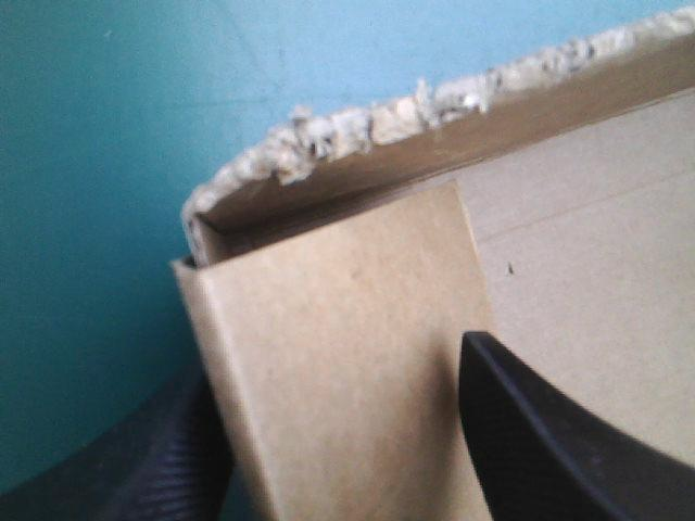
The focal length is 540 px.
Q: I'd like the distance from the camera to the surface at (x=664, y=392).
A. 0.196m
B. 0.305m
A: A
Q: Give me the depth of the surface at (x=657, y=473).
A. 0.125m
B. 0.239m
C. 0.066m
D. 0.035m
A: C
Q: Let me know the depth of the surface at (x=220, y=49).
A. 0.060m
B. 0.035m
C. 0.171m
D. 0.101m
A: C
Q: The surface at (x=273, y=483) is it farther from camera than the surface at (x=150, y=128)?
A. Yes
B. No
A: B
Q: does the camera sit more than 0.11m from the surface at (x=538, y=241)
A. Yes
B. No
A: A
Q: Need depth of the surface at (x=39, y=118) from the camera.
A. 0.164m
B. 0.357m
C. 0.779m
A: A
